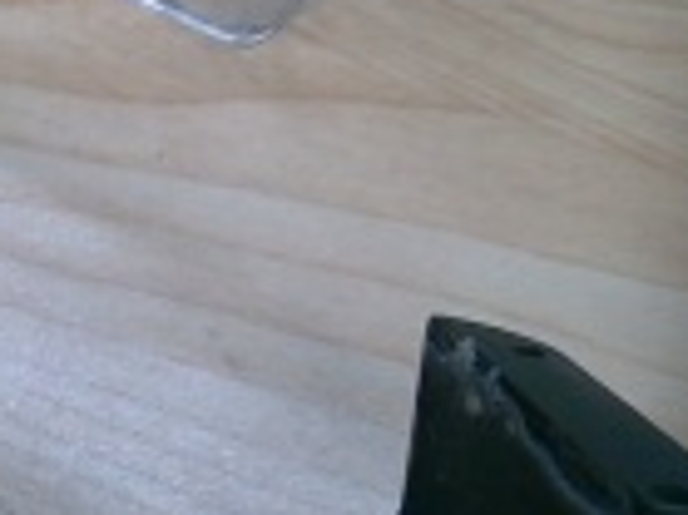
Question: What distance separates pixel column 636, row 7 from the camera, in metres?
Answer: 0.183

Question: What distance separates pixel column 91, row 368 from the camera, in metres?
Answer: 0.128

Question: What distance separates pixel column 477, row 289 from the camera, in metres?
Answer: 0.146

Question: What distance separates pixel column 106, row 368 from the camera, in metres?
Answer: 0.129

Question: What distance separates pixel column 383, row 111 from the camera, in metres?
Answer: 0.161

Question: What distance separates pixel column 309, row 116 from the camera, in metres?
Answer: 0.158

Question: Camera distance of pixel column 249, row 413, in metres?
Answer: 0.130

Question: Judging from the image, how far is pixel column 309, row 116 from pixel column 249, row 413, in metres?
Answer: 0.048

